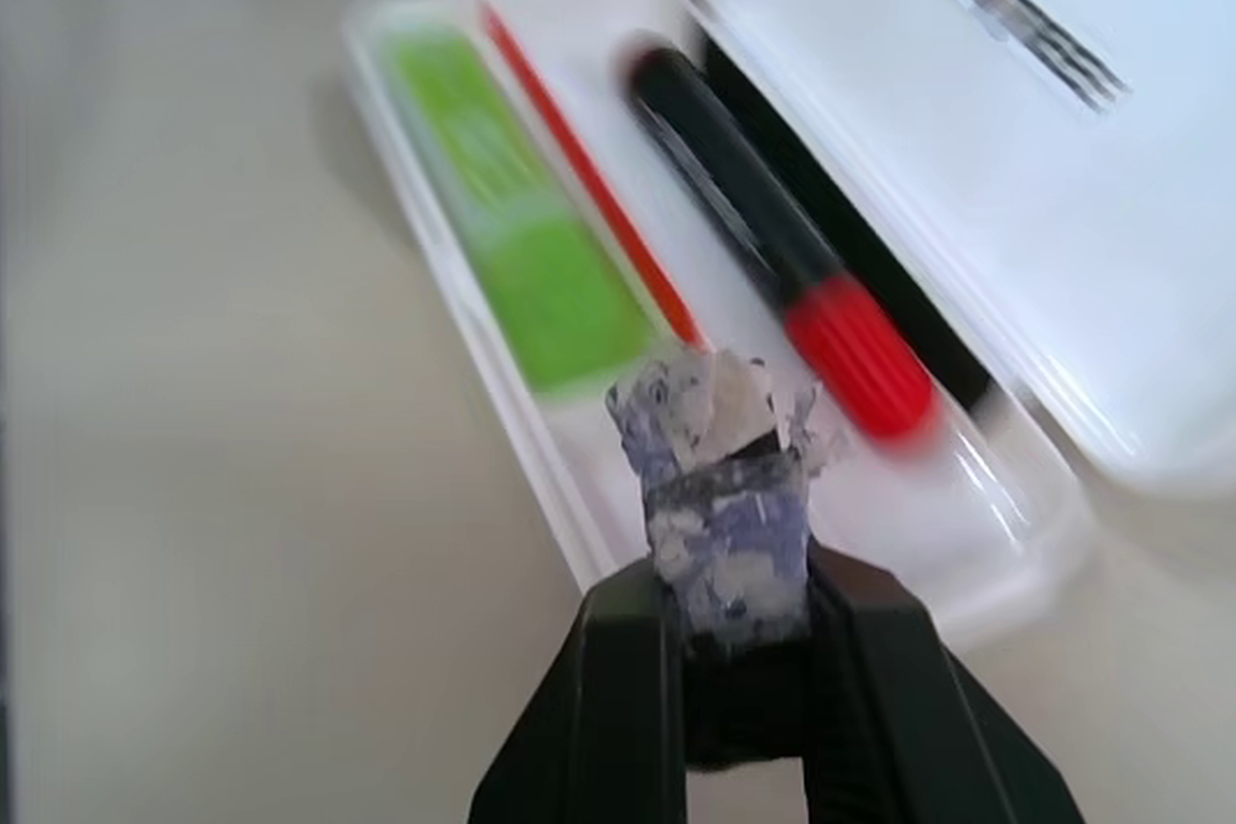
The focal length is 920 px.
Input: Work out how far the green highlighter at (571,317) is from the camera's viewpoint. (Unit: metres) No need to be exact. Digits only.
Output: 0.20
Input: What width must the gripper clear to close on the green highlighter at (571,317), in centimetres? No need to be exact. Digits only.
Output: 3
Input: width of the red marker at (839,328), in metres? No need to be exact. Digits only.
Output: 0.02
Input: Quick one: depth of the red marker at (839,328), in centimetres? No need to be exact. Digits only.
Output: 20
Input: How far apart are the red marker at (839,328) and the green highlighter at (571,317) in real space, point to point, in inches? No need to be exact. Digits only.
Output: 2
